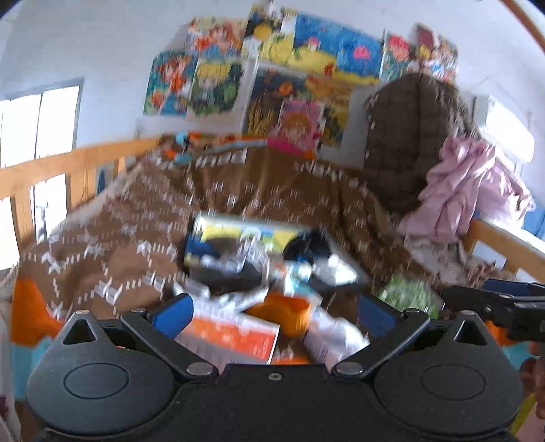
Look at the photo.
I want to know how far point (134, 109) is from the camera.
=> about 110.3 cm
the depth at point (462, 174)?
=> about 64.3 cm
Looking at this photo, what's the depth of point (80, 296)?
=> about 22.6 cm
